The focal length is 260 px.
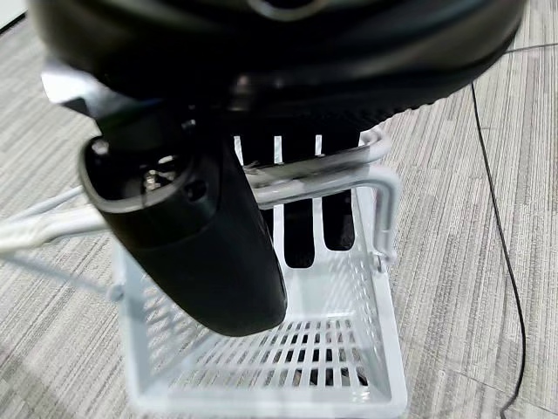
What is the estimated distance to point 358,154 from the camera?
9.2cm

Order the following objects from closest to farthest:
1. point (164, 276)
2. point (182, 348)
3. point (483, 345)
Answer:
1. point (164, 276)
2. point (182, 348)
3. point (483, 345)

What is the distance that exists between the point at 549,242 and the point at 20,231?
89.4cm

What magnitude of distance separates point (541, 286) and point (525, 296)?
4.5cm

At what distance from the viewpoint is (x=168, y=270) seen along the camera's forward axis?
0.066m

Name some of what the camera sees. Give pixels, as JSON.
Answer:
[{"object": "basket handle", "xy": [335, 168]}]

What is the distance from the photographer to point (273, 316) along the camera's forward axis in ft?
0.317

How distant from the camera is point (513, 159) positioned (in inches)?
28.94

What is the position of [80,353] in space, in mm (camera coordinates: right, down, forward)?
(-544, 371, 720)

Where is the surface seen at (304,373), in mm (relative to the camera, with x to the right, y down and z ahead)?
(34, 198, 335)

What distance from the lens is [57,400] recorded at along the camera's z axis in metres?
0.666

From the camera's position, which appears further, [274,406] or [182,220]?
[274,406]

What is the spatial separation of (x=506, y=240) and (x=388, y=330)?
589 mm

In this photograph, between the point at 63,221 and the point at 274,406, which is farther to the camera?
the point at 274,406

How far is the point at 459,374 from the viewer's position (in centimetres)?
51.3

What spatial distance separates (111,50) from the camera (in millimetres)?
45

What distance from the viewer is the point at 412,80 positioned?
1.97 inches
